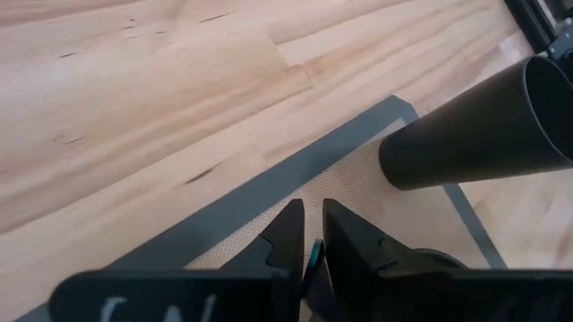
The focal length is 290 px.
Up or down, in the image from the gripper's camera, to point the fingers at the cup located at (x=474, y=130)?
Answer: Up.
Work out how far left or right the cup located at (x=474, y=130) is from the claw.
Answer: 11.5 cm right.
